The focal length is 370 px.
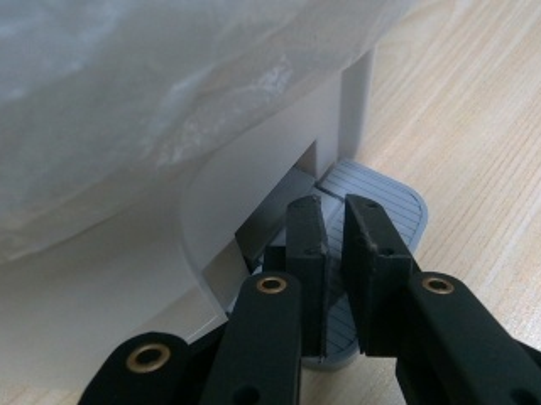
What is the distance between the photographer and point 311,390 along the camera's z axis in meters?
0.10

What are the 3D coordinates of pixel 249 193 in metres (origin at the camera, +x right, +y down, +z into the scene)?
(-0.004, -0.002, 0.079)

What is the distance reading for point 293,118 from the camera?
82 mm

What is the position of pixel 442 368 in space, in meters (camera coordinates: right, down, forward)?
(0.024, 0.023, 0.049)

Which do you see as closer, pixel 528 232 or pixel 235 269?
pixel 235 269

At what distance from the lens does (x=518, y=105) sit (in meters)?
0.16

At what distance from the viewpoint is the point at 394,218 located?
0.359 ft

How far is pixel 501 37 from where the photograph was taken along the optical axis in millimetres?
187

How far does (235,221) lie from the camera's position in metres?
0.08

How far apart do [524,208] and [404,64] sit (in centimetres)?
9.7

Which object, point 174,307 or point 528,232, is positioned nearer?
point 174,307

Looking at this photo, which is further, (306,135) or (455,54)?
(455,54)

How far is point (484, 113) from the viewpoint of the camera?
0.16 metres

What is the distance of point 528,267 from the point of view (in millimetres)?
112

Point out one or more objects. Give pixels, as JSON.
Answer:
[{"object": "ridged grey pedal", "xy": [381, 198]}]

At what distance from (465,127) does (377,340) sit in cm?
12.0

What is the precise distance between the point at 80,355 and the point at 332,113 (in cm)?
8.1

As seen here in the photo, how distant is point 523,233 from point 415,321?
0.09 metres
